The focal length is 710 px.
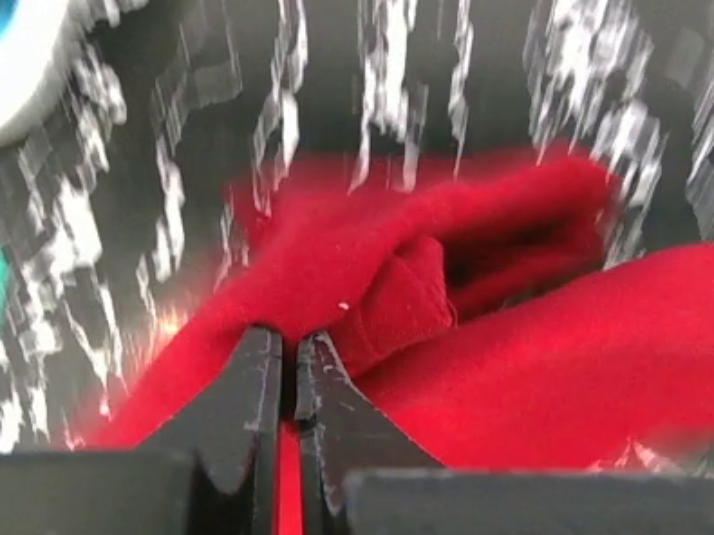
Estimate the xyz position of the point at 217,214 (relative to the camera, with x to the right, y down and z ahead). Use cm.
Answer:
(-7.8, -3.0, 38.8)

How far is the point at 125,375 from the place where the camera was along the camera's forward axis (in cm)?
38.2

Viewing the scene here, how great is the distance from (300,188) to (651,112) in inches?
7.81

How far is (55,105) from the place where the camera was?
1.252 ft

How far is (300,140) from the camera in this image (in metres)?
0.391

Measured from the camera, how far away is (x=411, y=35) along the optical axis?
0.396m

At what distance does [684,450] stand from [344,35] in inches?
11.50

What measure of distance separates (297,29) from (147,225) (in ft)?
0.454

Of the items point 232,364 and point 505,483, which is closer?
point 505,483

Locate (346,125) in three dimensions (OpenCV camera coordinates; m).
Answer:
(-0.006, -0.079, 0.392)

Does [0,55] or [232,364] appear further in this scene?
[0,55]

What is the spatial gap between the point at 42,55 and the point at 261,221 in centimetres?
14.1

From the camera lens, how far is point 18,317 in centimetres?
38.1

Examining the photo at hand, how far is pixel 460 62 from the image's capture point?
0.396m

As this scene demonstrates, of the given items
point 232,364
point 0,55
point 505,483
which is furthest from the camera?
point 0,55

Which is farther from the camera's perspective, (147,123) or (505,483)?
(147,123)

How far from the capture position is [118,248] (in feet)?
1.263

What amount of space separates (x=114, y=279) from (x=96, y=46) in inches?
5.26

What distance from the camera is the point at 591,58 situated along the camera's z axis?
15.72 inches

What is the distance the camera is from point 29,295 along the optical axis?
0.382 meters

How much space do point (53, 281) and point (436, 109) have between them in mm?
235

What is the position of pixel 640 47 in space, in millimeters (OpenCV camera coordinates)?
(157, -122, 401)

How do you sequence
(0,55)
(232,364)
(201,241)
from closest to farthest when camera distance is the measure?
1. (232,364)
2. (0,55)
3. (201,241)
